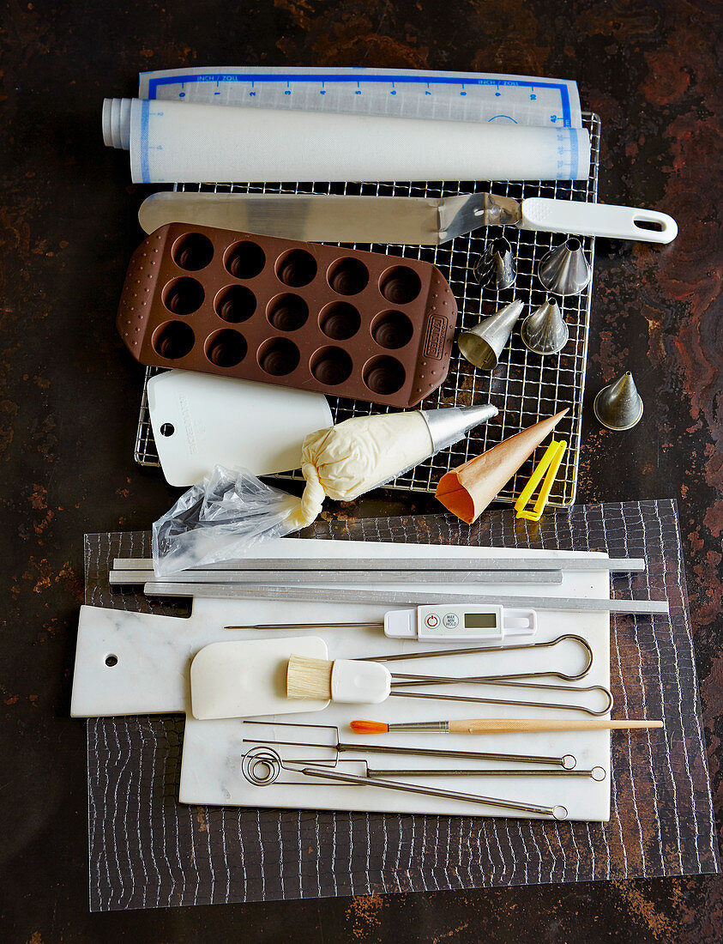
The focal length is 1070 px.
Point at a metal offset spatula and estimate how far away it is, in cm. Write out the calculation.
Pixel: (398, 218)
Endpoints: (138, 214), (674, 222)
Apparent size = sqrt((674 - 138)**2 + (222 - 214)**2) = 536 px
Real size ~ 34.9 cm
Distance = focal length * real size / apparent size = 1070 * 34.9 / 536 = 69.7 cm
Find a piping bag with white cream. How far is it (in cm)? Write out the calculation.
Pixel: (326, 474)
Endpoints: (153, 550), (487, 403)
Apparent size = sqrt((487 - 153)**2 + (550 - 403)**2) = 365 px
Real size ~ 23.0 cm
Distance = focal length * real size / apparent size = 1070 * 23.0 / 365 = 67.4 cm
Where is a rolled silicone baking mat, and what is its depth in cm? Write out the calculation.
Pixel: (329, 148)
Endpoints: (103, 136), (586, 154)
Apparent size = sqrt((586 - 103)**2 + (154 - 136)**2) = 483 px
Real size ~ 31.8 cm
Distance = focal length * real size / apparent size = 1070 * 31.8 / 483 = 70.4 cm
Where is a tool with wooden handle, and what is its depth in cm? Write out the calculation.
Pixel: (503, 726)
Endpoints: (349, 726), (660, 723)
Apparent size = sqrt((660 - 349)**2 + (726 - 723)**2) = 311 px
Real size ~ 19.0 cm
Distance = focal length * real size / apparent size = 1070 * 19.0 / 311 = 65.4 cm
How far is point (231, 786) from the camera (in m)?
0.66
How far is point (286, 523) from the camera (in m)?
0.68
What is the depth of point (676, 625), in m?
0.69
